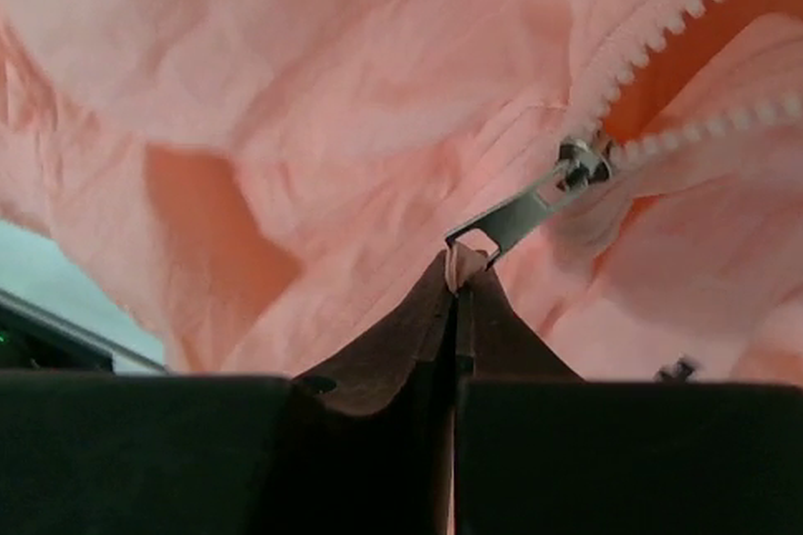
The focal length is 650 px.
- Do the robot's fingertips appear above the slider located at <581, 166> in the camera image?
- no
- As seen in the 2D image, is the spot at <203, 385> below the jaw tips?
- yes
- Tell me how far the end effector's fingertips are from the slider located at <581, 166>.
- 1.5 inches
